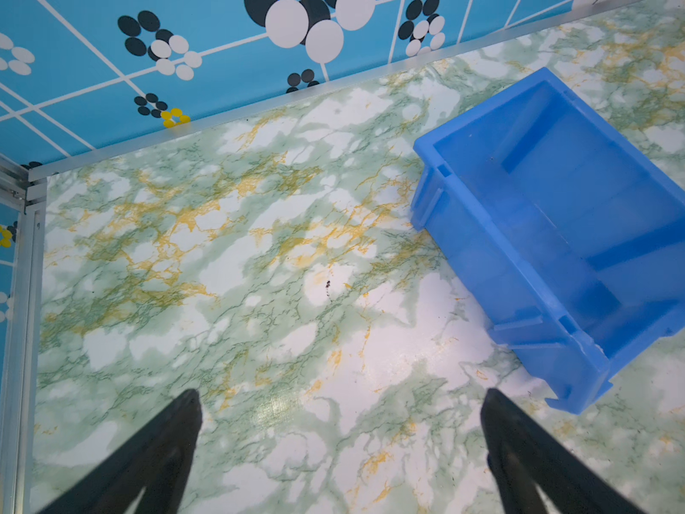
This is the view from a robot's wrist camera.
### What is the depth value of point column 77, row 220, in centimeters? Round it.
34 cm.

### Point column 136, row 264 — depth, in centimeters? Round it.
33 cm.

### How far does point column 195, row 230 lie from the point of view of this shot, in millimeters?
341 mm.

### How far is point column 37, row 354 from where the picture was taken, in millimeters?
304 mm.

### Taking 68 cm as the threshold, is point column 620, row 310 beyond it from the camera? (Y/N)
N.

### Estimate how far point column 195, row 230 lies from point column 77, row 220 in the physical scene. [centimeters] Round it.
15 cm.

